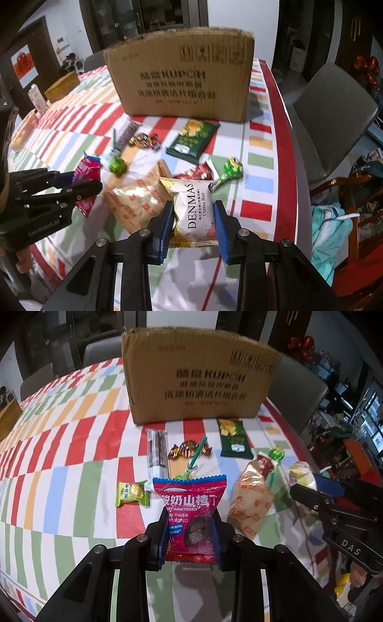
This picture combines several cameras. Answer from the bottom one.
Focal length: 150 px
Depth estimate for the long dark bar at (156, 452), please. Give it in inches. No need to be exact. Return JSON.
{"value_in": 7}
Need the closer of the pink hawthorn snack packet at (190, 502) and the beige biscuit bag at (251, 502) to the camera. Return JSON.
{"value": "pink hawthorn snack packet"}
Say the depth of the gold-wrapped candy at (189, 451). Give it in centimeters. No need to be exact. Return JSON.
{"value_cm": 19}
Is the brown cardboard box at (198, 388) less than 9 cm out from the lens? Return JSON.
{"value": false}
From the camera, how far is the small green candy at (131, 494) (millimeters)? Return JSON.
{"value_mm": 156}
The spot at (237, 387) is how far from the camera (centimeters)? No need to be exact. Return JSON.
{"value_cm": 19}
